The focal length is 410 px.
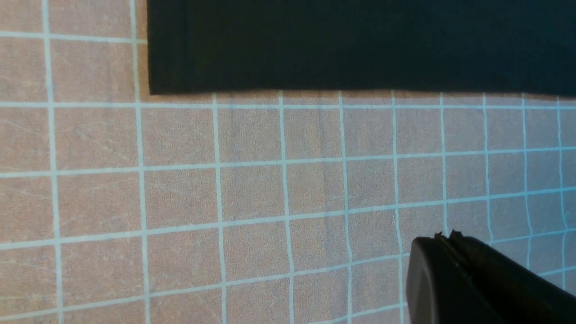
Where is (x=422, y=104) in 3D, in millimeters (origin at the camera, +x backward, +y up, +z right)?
(-336, 52, 110)

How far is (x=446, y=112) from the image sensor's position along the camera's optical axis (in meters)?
0.34

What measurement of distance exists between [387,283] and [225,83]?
198 mm

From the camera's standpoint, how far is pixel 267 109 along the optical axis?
28.6 cm

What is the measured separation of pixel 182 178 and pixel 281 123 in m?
0.08

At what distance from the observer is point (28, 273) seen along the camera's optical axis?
0.23 m

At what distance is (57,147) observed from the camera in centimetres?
23.9

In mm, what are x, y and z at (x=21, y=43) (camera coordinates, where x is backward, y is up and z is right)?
(-232, 71, -153)

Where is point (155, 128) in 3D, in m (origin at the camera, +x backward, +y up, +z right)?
(-0.259, 0.025, -0.085)

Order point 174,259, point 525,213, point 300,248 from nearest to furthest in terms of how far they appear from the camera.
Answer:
point 174,259 < point 300,248 < point 525,213

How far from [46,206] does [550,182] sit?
1.375ft

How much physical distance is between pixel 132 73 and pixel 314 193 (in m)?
0.15

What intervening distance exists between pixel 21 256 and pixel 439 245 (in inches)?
9.08

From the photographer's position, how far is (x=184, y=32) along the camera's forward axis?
0.863 feet

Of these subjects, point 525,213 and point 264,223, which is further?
point 525,213

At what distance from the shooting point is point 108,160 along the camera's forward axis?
24.8 cm

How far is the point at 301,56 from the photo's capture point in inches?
11.53

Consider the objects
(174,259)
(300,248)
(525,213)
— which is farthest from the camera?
(525,213)

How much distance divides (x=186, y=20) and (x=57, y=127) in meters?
0.10

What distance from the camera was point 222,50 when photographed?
0.27 m

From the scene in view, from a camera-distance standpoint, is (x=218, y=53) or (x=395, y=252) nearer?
(x=218, y=53)

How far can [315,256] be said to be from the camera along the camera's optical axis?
299 mm

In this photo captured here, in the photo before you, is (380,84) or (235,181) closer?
(235,181)
